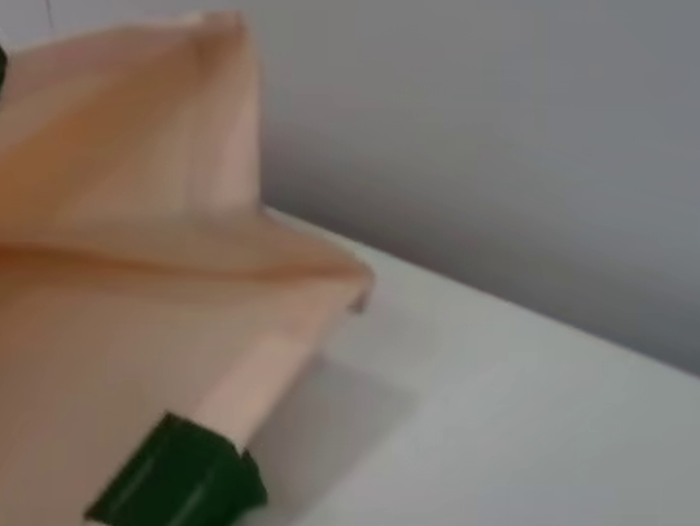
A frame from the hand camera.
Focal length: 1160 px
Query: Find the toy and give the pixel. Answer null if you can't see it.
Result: null
Query: Where in the image do you see the bag, and how far from the camera (in metres)? Answer null if you can't see it.
Result: <39, 342>, 0.423 metres
